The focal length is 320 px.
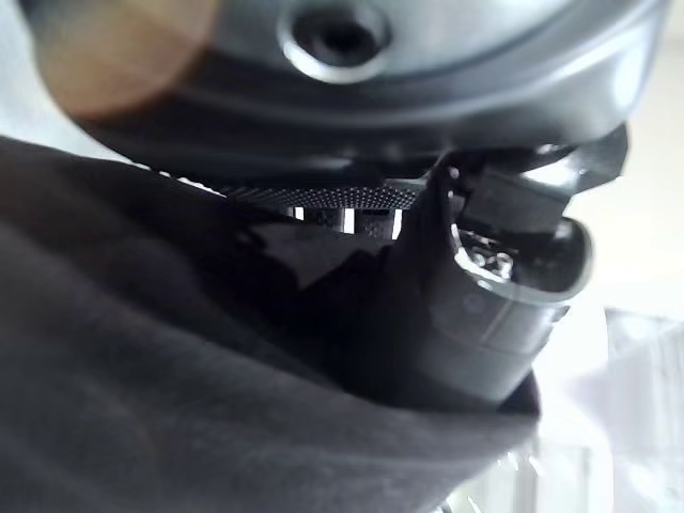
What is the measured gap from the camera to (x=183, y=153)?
0.217ft

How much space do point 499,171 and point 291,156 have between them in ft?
0.138

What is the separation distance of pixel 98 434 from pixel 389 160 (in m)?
0.075

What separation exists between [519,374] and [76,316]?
0.306 feet

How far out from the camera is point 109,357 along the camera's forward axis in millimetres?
64

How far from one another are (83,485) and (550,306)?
0.291 ft

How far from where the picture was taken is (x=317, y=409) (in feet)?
0.220

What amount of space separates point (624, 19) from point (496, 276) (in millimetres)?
42

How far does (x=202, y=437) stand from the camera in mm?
61

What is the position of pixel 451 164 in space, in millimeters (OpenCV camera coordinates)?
(20, -23, 70)

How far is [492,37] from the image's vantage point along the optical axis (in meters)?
0.045

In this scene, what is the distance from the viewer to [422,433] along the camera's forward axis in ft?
0.221

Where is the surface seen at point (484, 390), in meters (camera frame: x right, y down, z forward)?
(0.028, 0.027, 0.071)

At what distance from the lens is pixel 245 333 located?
0.244ft

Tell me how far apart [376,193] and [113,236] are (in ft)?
0.221

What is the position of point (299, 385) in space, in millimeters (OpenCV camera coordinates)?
(-12, 25, 69)

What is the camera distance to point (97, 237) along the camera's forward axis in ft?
0.260

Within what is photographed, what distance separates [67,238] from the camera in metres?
0.076
